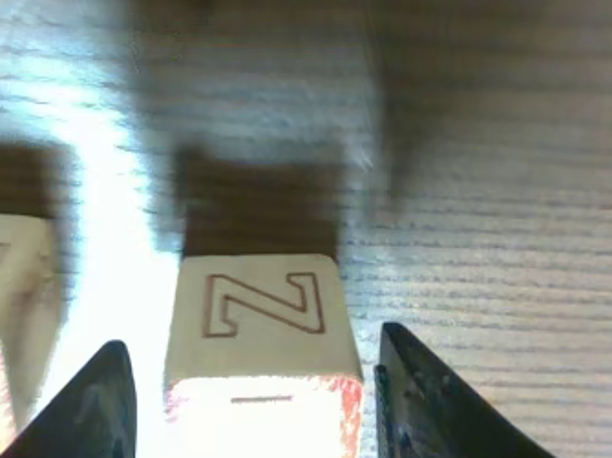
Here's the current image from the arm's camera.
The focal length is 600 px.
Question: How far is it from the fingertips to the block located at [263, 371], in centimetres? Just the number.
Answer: 1.1

